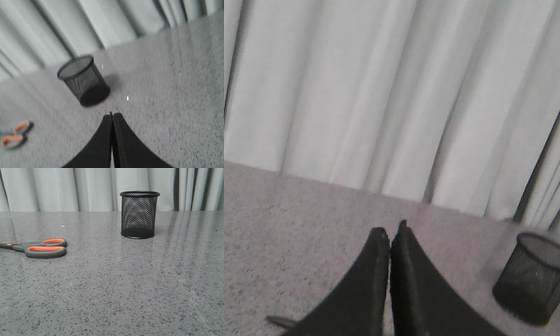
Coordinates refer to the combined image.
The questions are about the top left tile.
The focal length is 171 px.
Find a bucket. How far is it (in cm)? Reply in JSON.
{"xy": [83, 85], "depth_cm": 36.5}
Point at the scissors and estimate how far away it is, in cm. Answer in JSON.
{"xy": [15, 136], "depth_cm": 42.5}
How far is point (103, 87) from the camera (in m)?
0.40
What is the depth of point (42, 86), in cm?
60.2
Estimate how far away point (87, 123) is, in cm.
36.0
